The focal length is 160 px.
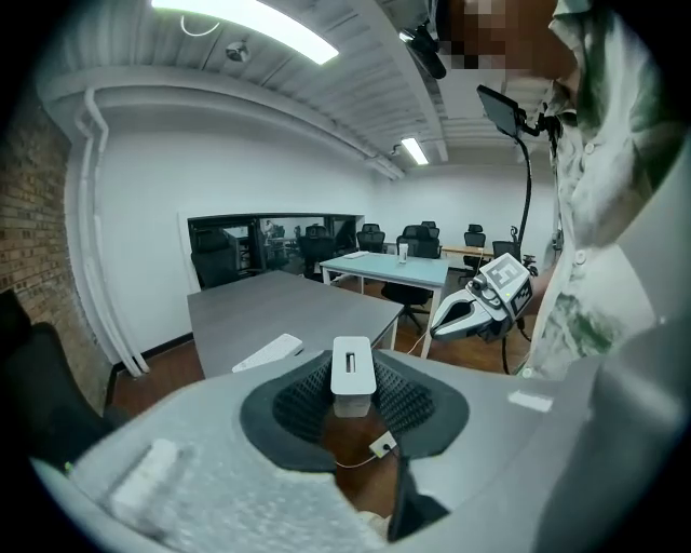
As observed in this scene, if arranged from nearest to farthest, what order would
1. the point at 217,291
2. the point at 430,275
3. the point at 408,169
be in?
1. the point at 217,291
2. the point at 430,275
3. the point at 408,169

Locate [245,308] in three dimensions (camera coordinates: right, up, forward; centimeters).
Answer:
(-50.6, -17.9, 73.5)

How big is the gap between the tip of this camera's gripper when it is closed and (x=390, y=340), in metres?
0.780

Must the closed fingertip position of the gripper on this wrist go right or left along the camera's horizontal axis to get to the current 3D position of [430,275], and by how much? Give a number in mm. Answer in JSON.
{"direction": "right", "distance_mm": 625}

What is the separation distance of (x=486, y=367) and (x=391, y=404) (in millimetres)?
1631

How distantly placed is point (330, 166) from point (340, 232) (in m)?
1.331

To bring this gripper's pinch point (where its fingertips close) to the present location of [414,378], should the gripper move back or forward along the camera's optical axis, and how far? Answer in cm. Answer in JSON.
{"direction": "back", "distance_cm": 4.3}

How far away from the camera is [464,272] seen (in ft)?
10.048

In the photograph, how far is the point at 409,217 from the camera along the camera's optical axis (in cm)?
355.2

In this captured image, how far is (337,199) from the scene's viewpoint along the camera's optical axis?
288.7 cm

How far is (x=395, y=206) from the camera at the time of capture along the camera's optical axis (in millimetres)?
3693

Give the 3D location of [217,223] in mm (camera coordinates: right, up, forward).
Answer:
(-1443, 560, 1510)

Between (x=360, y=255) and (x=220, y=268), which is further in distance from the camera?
(x=360, y=255)

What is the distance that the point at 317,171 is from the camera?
7.820 ft

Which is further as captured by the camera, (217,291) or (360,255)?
(360,255)

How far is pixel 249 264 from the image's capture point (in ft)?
6.716

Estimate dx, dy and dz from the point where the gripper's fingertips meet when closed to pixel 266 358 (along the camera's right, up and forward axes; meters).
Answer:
(-0.235, -0.189, 0.295)

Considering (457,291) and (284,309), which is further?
(457,291)

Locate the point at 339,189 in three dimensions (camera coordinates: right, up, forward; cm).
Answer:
(-12.6, 157.1, 287.1)

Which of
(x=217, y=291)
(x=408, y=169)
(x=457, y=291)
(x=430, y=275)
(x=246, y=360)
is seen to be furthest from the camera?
(x=408, y=169)

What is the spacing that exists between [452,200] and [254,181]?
11.791 feet

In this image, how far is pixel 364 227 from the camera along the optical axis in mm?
2707

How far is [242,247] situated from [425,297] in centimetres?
223.9

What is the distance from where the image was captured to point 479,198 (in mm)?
2567

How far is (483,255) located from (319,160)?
2.995 m

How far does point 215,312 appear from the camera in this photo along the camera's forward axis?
2.216 ft

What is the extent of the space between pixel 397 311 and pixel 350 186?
308.0 centimetres
